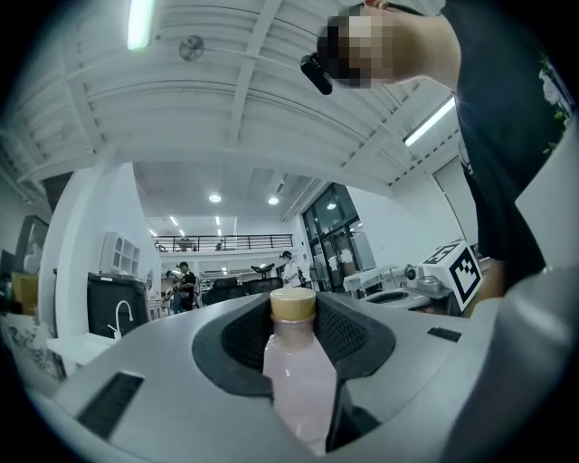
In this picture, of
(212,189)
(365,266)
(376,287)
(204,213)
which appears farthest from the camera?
(204,213)

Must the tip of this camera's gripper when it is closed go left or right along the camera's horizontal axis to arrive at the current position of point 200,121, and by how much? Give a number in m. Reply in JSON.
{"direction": "left", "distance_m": 1.037}

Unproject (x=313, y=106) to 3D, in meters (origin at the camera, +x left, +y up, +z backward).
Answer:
(-0.275, 1.447, -1.282)

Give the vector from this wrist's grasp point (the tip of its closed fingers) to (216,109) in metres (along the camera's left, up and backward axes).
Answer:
(0.809, 1.349, -0.988)

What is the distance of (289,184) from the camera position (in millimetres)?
6572

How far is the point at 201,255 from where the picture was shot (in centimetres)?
582.6

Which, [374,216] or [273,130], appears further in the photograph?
[374,216]

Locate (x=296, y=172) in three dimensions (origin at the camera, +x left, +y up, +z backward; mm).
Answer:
(-92, 850, -1973)

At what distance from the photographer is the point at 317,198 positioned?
685.7 centimetres

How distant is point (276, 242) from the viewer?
765.7cm

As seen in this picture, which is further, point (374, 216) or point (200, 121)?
point (374, 216)

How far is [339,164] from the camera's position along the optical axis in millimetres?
2265

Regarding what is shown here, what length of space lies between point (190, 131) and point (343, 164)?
241.6 centimetres

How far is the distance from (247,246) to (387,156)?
22.689ft

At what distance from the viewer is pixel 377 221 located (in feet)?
12.161

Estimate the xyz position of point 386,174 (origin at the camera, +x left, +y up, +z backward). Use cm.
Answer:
(-227.4, 128.2, -270.0)

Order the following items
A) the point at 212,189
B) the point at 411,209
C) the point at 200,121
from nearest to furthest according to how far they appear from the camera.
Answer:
1. the point at 200,121
2. the point at 411,209
3. the point at 212,189

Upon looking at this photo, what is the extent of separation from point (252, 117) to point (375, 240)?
4265 millimetres

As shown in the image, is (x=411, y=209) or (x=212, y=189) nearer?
(x=411, y=209)

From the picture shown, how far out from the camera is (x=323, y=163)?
6.745ft

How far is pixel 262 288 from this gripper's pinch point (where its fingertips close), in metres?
2.001

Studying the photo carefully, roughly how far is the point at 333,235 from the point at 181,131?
590.8 centimetres

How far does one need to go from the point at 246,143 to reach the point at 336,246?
206.39 inches

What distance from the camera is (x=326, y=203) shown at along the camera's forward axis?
20.907 ft

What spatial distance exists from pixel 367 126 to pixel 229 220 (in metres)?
8.080

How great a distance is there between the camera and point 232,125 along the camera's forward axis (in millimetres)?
1215

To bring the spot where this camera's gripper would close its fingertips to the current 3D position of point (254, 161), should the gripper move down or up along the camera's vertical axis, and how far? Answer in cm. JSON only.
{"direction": "up", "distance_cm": 92.8}
